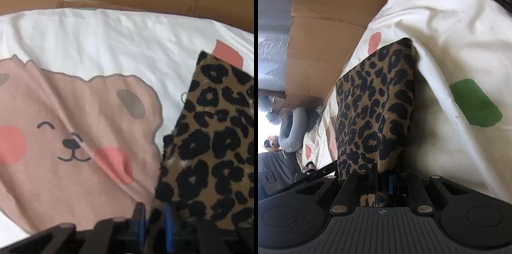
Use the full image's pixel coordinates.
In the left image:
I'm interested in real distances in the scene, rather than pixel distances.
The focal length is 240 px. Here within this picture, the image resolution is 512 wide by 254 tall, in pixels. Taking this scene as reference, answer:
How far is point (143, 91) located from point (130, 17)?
129mm

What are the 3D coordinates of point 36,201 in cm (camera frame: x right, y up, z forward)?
(-6.7, -5.2, 16.0)

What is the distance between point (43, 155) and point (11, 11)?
253mm

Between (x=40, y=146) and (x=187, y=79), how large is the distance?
0.544 ft

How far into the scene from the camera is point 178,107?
233mm

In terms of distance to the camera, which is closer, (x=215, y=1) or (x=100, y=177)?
(x=100, y=177)

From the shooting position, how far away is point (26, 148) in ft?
0.58

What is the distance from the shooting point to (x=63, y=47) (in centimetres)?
23.8

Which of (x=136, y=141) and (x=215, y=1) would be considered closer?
(x=136, y=141)

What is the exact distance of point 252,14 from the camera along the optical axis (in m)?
0.31

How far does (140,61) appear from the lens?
0.25 m

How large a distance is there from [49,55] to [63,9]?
0.09m

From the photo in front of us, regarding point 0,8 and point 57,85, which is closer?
point 57,85

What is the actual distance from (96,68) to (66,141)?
8.7 centimetres

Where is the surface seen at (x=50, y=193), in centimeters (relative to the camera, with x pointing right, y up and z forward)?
(-5.6, -4.7, 16.6)

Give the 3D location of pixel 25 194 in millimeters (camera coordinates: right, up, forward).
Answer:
(-75, -47, 161)

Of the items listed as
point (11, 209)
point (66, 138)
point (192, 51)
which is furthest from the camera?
point (192, 51)

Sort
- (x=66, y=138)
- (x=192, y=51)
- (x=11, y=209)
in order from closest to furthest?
(x=11, y=209), (x=66, y=138), (x=192, y=51)

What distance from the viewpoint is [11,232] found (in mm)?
144

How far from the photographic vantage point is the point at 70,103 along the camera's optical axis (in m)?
0.21

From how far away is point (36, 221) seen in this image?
15.2 cm

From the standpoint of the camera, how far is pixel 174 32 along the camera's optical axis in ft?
0.97
